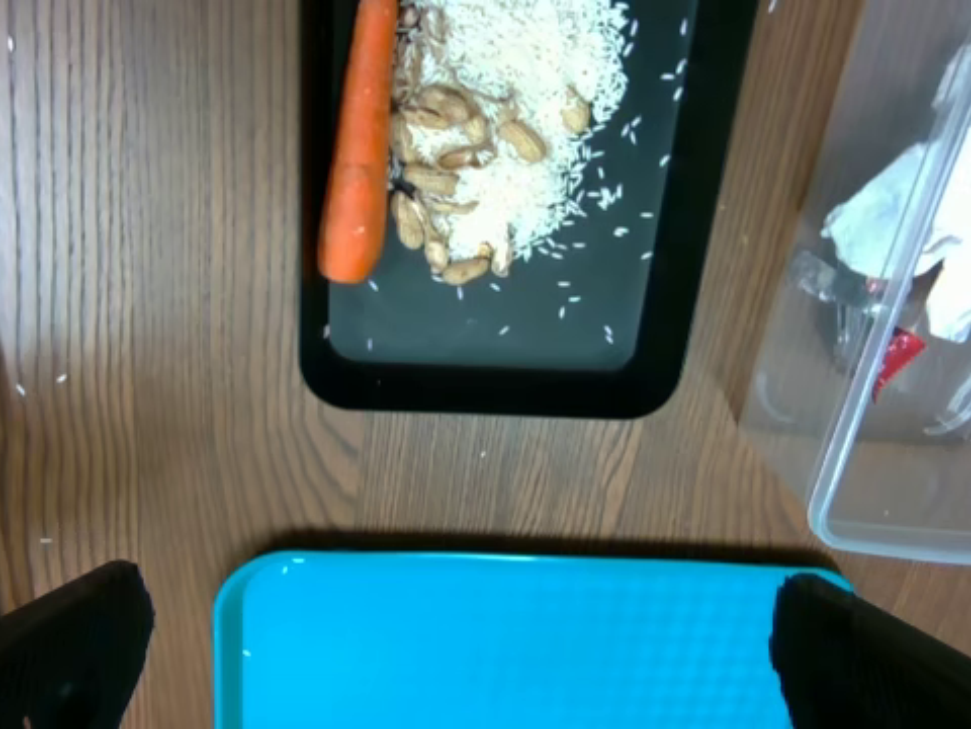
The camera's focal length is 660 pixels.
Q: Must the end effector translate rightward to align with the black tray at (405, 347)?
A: No
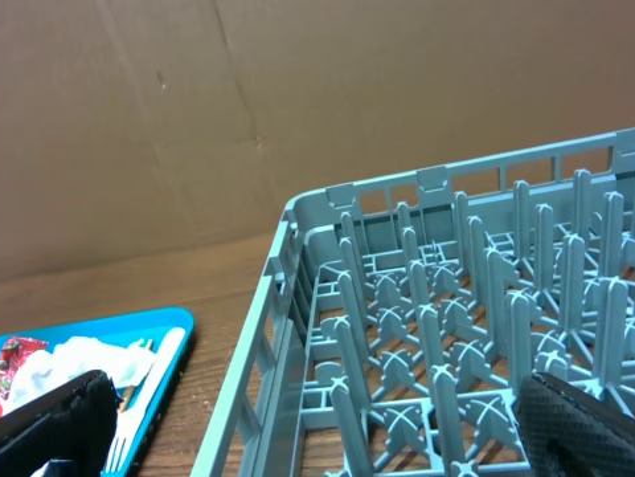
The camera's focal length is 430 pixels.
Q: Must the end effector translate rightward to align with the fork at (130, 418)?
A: No
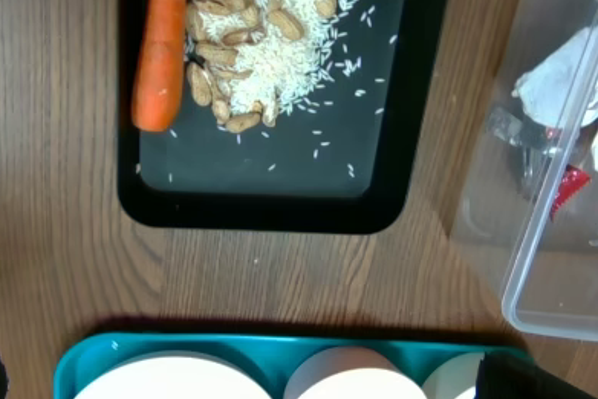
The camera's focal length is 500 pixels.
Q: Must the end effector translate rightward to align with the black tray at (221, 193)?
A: No
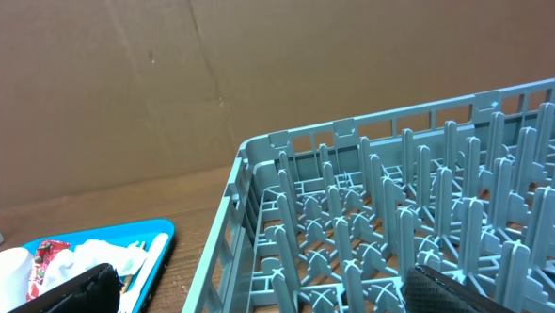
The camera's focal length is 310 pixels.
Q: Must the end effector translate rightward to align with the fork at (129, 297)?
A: No
